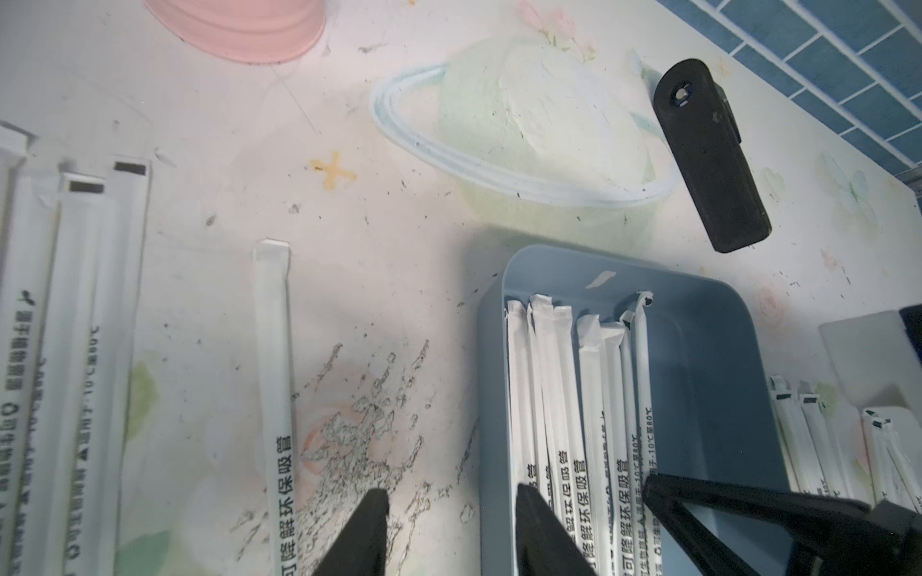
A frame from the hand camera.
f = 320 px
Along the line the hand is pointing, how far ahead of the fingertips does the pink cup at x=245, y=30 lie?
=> 138 millimeters from the fingertips.
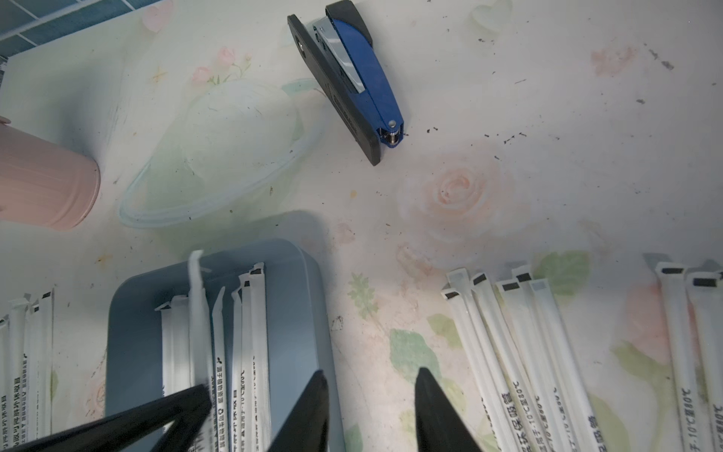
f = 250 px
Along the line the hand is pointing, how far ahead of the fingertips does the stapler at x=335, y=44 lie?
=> 223 millimeters from the fingertips.
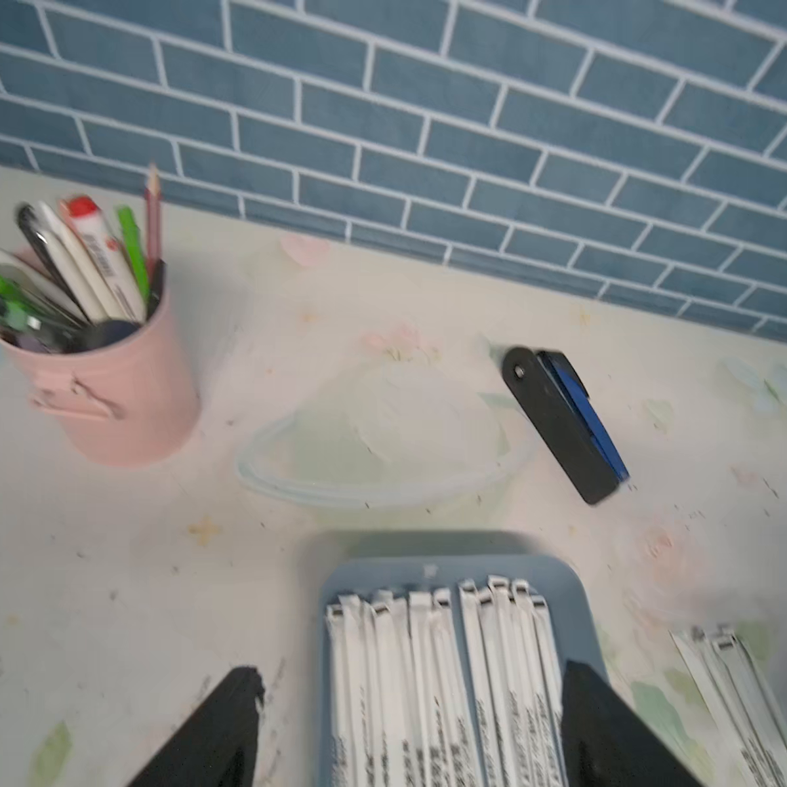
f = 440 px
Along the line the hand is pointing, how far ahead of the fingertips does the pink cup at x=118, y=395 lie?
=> 188 millimeters from the fingertips.
